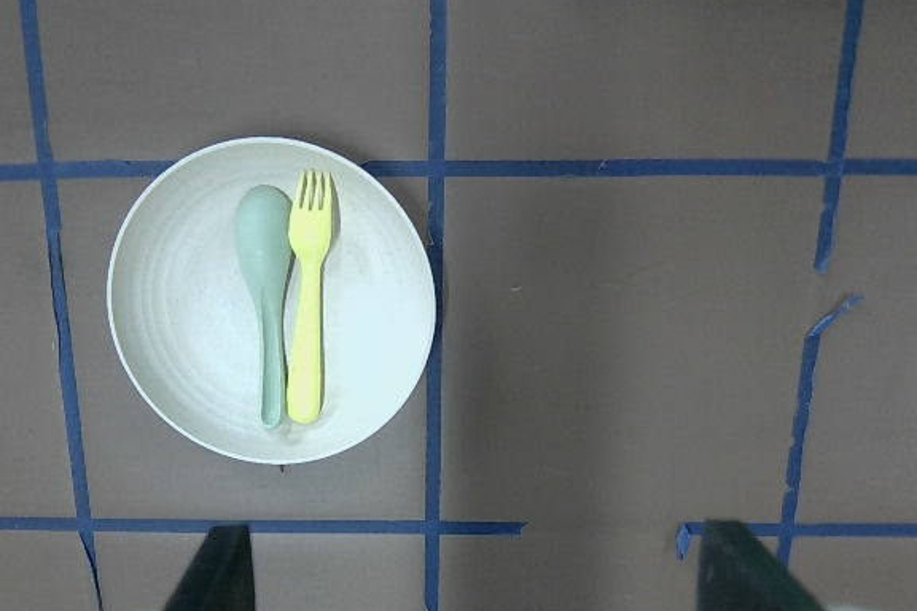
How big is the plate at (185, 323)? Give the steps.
True size ≈ 19.8 cm
Edge pixels: (107, 301), (435, 301)
Apparent size = 435 − 107 = 328 px
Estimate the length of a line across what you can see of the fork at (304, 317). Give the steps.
True size ≈ 15.5 cm
Edge pixels: (297, 422), (316, 171)
Apparent size = √((316 − 297)² + (422 − 171)²) = 252 px
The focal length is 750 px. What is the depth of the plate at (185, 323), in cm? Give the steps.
Distance from the camera = focal length × true size ÷ apparent size = 750 × 19.8 ÷ 328 = 45.3 cm
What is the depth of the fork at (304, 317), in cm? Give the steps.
Distance from the camera = focal length × true size ÷ apparent size = 750 × 15.5 ÷ 252 = 46.1 cm
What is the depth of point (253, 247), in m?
0.447
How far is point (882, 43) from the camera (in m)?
0.428
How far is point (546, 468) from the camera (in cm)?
49.4
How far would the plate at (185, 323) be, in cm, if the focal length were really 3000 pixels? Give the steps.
Distance from the camera = focal length × true size ÷ apparent size = 3000 × 19.8 ÷ 328 = 181.1 cm
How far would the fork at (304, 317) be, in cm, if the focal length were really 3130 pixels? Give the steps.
Distance from the camera = focal length × true size ÷ apparent size = 3130 × 15.5 ÷ 252 = 192.5 cm
